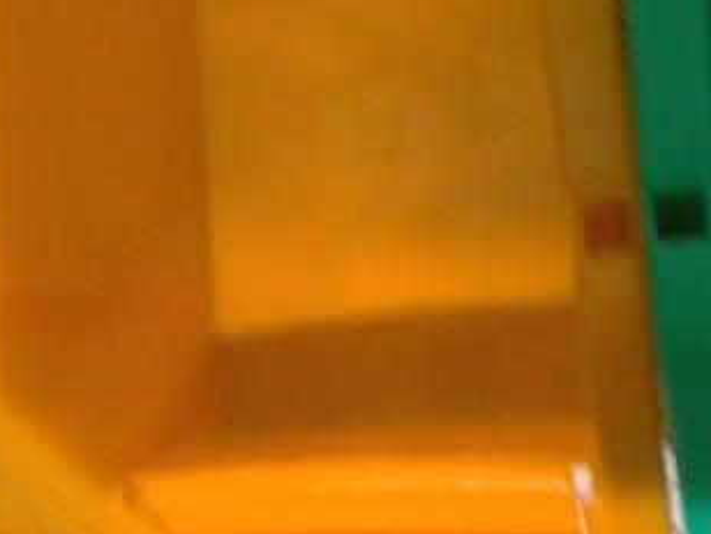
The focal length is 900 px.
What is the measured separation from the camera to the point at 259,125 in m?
0.23

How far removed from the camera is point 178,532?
7.65 inches

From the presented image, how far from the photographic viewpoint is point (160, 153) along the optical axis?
0.703 ft

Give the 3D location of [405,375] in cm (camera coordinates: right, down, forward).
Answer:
(1.2, 2.6, 21.1)

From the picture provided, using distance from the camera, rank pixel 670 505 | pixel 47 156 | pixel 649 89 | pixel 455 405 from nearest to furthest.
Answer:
1. pixel 649 89
2. pixel 670 505
3. pixel 47 156
4. pixel 455 405

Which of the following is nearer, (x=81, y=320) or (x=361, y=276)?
(x=81, y=320)

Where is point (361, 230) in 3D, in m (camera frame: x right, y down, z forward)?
(0.002, -0.008, 0.217)

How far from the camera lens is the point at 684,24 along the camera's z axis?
119 millimetres

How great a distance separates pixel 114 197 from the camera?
0.647ft

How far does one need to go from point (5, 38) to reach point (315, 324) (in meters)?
0.09

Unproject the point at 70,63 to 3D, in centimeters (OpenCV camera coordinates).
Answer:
(-5.8, -4.1, 18.9)

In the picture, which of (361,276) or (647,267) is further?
(361,276)

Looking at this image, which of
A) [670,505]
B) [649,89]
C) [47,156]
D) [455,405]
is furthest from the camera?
[455,405]

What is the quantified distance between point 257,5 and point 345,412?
0.10 meters

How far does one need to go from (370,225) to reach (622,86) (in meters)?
0.09

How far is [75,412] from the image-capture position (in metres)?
0.18

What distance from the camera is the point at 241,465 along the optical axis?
0.18 m

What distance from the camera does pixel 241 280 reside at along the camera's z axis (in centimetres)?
22.8

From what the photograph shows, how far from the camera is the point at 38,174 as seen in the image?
0.582 ft

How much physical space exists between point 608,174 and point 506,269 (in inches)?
2.77

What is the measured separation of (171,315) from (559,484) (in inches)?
3.97

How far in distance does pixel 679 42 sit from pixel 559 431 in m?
0.07
